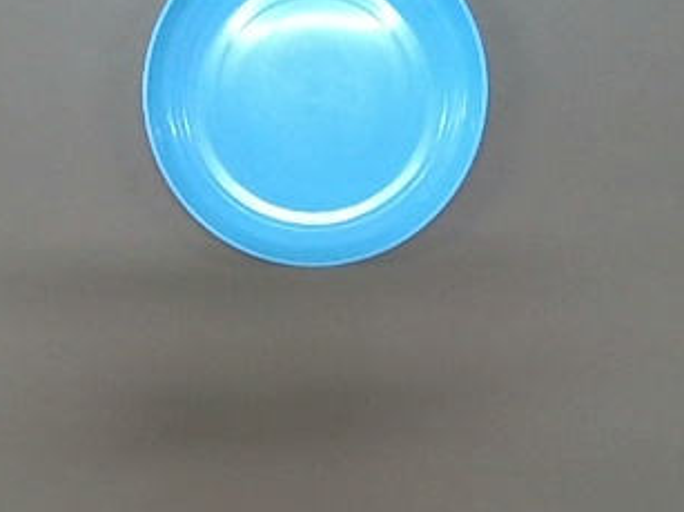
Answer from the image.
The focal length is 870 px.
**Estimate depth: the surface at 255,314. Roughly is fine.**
22 in

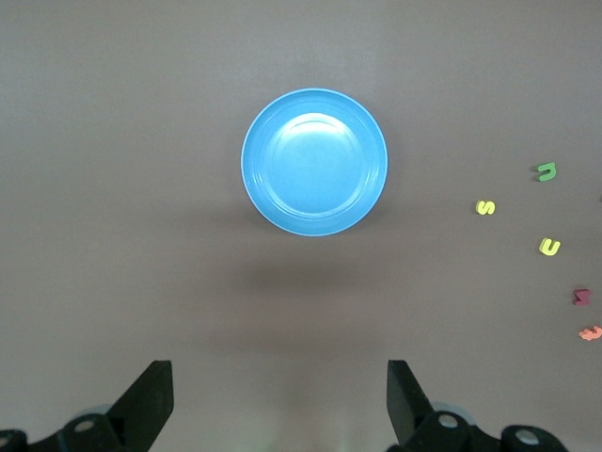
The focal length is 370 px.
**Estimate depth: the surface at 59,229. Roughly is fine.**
21 in

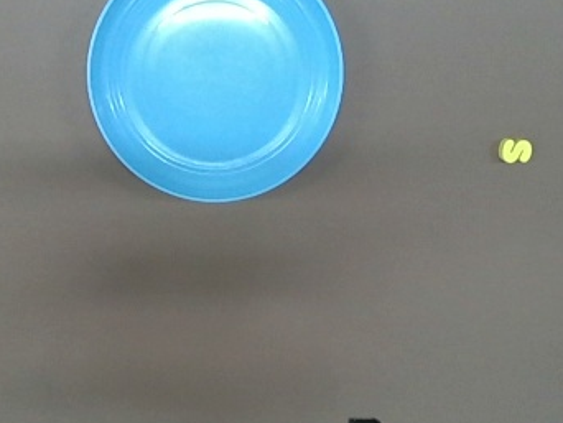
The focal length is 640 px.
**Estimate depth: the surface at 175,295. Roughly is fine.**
22 in

